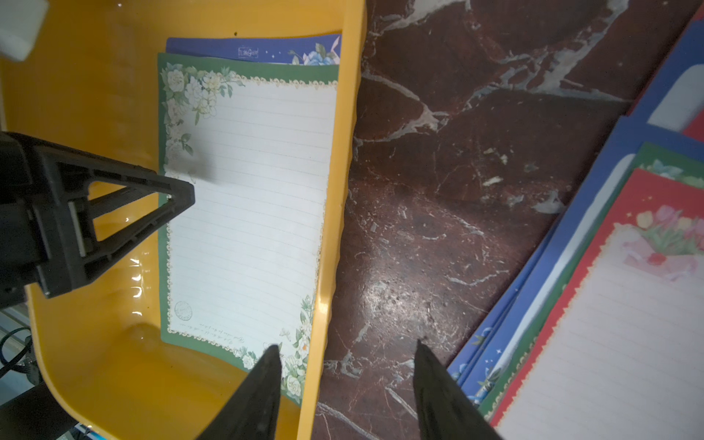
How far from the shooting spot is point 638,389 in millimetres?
152

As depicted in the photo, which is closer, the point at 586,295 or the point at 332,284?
the point at 332,284

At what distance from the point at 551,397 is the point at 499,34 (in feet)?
0.720

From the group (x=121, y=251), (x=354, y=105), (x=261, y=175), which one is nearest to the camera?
(x=354, y=105)

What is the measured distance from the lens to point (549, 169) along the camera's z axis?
149 millimetres

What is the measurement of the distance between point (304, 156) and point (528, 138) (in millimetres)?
144

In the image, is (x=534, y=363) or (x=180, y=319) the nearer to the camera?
(x=534, y=363)

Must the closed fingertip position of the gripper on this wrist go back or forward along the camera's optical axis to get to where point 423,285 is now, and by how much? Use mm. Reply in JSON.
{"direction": "forward", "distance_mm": 86}

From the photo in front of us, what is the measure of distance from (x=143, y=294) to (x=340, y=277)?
216mm

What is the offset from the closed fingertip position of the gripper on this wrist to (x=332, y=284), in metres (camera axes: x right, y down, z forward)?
(-0.007, -0.020, 0.025)

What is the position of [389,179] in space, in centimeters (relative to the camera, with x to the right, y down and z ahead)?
(3.1, -2.5, 17.6)

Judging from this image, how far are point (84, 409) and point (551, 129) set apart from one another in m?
0.397

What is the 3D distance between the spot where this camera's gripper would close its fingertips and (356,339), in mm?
117

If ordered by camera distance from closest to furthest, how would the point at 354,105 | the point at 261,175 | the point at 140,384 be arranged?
the point at 354,105, the point at 261,175, the point at 140,384

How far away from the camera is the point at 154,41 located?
0.204 metres

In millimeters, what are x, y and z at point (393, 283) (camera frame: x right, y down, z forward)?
(36, 47, 187)

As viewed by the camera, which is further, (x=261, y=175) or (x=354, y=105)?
(x=261, y=175)

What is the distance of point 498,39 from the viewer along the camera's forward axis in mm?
146

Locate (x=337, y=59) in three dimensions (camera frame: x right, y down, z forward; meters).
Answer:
(-0.005, -0.096, 0.162)

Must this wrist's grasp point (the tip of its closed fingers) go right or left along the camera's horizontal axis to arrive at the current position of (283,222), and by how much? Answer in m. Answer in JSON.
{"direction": "left", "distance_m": 0.050}

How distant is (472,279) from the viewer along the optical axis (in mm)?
171

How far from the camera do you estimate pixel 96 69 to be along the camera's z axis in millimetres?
202

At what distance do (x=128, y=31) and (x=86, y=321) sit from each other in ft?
0.794

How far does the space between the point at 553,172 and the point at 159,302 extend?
350mm

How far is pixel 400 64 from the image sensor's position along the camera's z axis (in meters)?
0.162

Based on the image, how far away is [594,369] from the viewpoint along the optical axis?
156mm

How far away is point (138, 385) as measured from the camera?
22.8 cm
